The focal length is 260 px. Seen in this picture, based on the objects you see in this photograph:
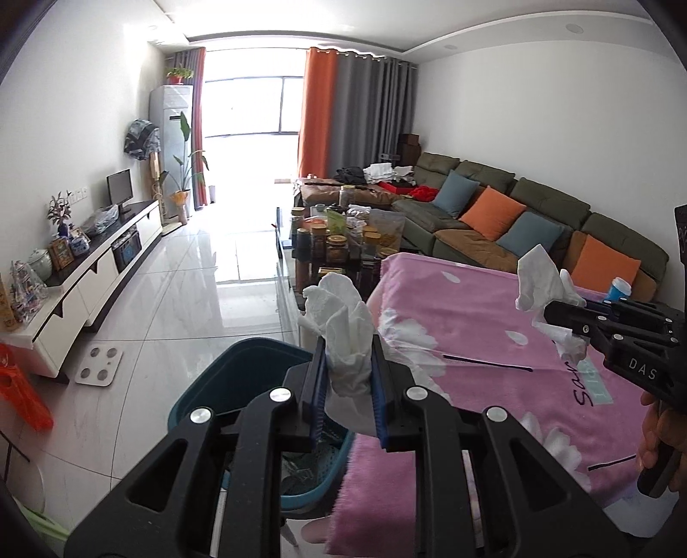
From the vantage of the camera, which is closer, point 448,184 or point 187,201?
point 448,184

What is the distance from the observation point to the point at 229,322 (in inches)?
53.93

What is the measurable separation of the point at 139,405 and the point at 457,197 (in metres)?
2.693

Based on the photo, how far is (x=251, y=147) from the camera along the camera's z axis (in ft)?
11.827

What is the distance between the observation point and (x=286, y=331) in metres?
1.368

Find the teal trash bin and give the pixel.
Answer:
(241, 369)

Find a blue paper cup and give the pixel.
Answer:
(618, 294)

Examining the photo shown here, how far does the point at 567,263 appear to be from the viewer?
1.289 m

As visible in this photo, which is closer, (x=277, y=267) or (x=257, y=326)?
(x=257, y=326)

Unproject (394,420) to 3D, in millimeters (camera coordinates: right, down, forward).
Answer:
(14, 43, 71)

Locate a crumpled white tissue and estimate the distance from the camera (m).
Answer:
(341, 313), 0.117 m

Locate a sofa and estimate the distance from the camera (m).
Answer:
(549, 202), 1.509 m

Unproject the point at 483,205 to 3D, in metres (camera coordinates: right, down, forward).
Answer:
(1.115, -0.588, 1.905)

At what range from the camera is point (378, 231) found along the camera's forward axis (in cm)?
122.1

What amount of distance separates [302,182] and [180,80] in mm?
2200

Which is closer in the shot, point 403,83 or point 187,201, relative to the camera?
point 187,201

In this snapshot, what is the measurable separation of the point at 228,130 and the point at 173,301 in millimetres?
3158

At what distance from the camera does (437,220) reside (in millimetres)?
1971

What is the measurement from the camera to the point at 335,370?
0.106 m

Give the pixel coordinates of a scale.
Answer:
[99, 365]

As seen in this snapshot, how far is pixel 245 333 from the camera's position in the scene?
131.2 cm

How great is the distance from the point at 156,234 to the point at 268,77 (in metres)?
2.841

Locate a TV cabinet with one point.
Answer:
[95, 275]
